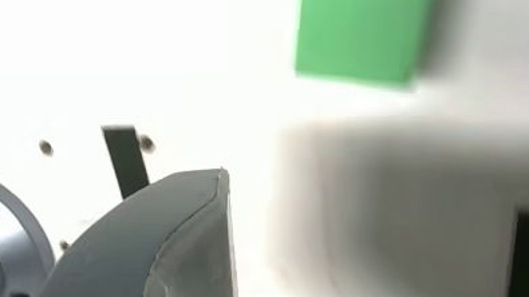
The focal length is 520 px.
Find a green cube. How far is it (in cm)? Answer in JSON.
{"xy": [367, 11], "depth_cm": 16.1}
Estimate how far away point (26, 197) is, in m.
0.312
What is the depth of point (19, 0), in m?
0.247
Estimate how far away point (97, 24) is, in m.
0.239
